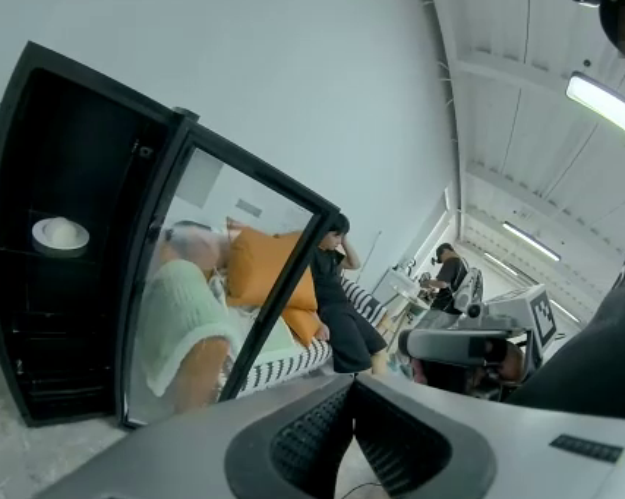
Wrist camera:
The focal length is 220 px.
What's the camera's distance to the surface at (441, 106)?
It's 1.861 meters away.

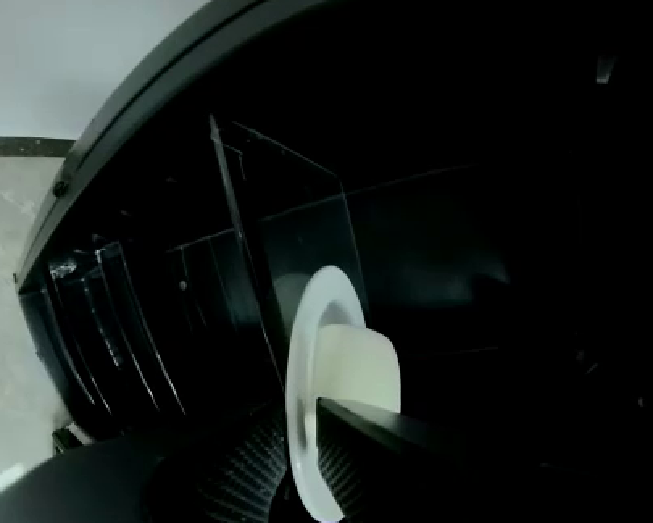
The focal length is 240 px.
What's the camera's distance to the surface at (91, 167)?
It's 0.090 meters away.

